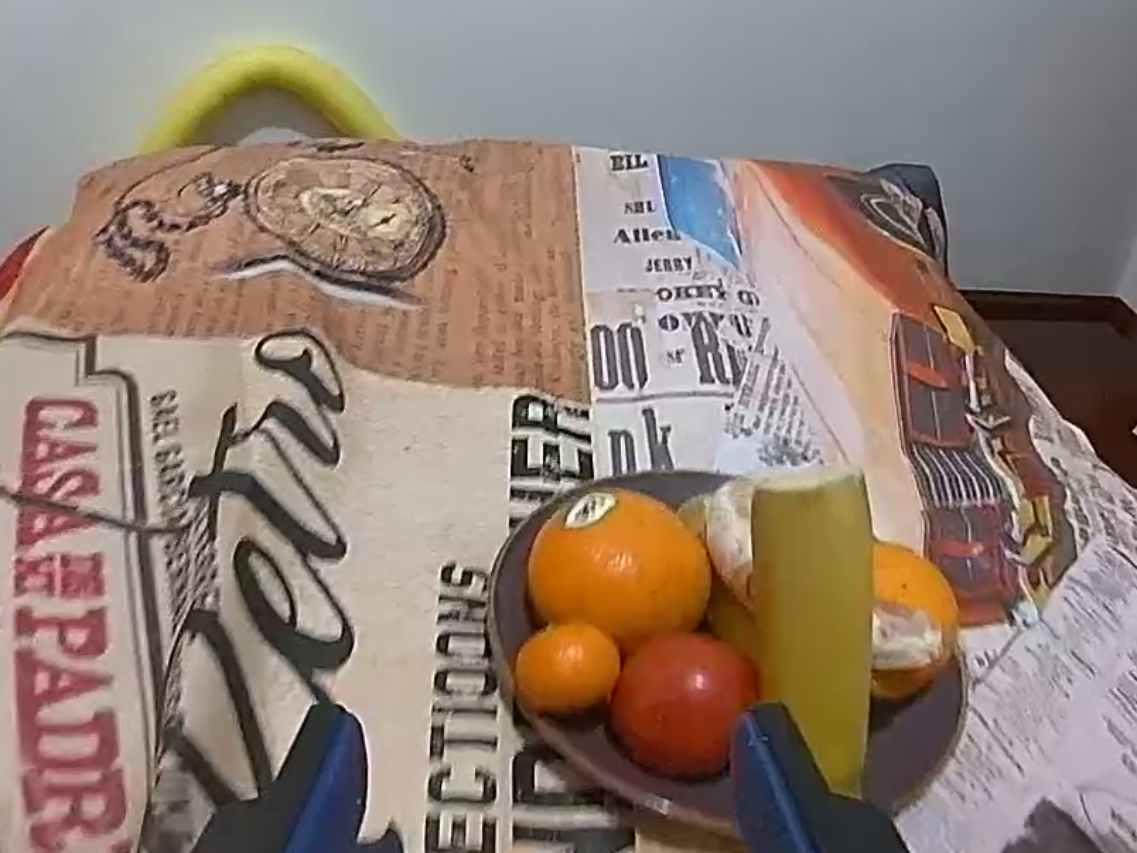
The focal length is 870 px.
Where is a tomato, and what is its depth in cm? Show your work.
Position in the image: (683, 703)
Opposite edges: (651, 771), (708, 636)
Size in pixels = √((708 - 651)² + (771 - 636)²) = 147 px
Physical size ≈ 4.8 cm
Depth = focal length · physical size / size in pixels = 870 · 4.8 / 147 = 28.4 cm
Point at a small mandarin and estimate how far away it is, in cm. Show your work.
Position in the image: (570, 668)
Opposite edges: (512, 669), (620, 669)
Size in pixels = 620 - 512 = 108 px
Physical size ≈ 3.4 cm
Depth = focal length · physical size / size in pixels = 870 · 3.4 / 108 = 27.4 cm
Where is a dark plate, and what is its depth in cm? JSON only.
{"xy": [924, 741], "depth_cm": 29.8}
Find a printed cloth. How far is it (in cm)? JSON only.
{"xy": [270, 470], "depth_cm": 34.8}
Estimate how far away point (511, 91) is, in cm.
125.2
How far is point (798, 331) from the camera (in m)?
0.51
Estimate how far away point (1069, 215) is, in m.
1.74
